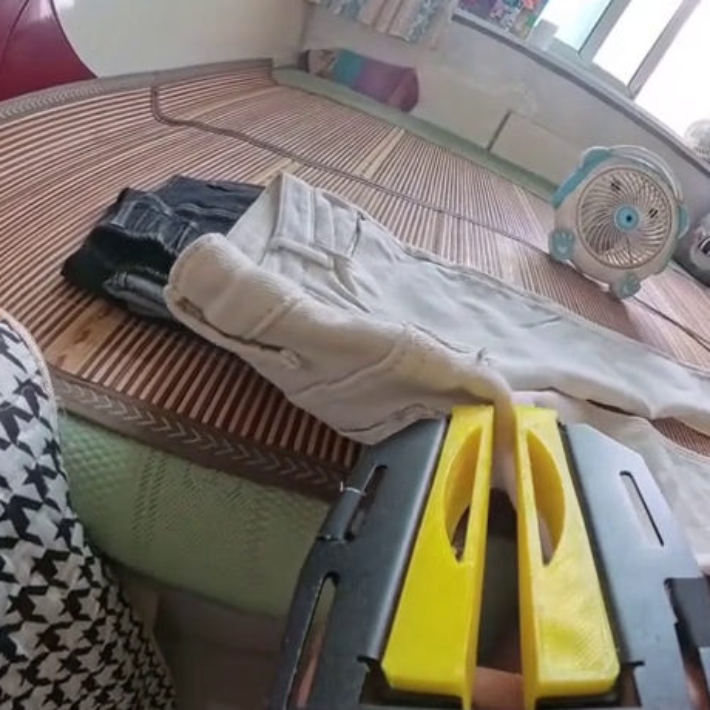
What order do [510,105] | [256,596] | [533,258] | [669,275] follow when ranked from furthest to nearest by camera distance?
[510,105] > [669,275] > [533,258] > [256,596]

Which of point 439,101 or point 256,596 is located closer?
point 256,596

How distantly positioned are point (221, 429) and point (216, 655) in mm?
542

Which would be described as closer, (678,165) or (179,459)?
(179,459)

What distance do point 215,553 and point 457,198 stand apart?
101.2 cm

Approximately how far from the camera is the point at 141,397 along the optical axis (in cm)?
37.3

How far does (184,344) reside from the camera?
438mm

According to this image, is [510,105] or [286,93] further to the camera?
[510,105]

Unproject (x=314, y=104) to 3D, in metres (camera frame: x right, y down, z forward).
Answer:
(-0.194, -0.870, 1.448)

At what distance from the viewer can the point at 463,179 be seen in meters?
1.271

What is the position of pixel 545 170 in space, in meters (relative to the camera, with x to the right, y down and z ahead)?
(0.841, -0.918, 1.873)

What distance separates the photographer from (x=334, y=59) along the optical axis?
1780mm

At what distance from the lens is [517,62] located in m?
1.633

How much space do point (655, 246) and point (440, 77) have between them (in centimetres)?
134.6

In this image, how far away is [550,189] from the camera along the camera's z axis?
69.38 inches

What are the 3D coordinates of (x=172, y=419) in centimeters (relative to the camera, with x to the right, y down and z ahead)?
(-16.0, 4.8, 36.8)

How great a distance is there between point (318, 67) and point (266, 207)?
172.3 centimetres

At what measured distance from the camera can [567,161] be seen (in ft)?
5.918

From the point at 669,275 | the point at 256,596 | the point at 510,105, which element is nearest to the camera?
the point at 256,596

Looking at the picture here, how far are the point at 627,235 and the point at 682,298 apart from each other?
64.9 centimetres

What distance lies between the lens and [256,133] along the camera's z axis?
100.9 cm

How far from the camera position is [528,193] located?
1511 millimetres

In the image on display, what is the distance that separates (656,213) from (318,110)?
1093 millimetres
